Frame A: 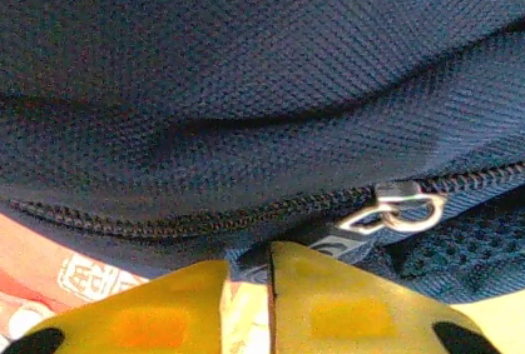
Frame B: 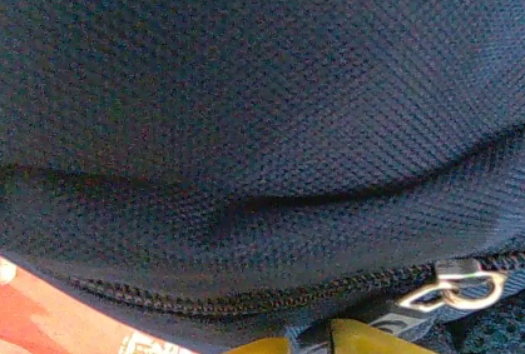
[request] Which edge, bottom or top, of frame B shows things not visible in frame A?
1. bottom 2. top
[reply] 2. top
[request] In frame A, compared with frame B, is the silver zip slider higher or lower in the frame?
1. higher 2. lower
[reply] 1. higher
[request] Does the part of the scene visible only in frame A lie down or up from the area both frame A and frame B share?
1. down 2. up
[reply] 1. down
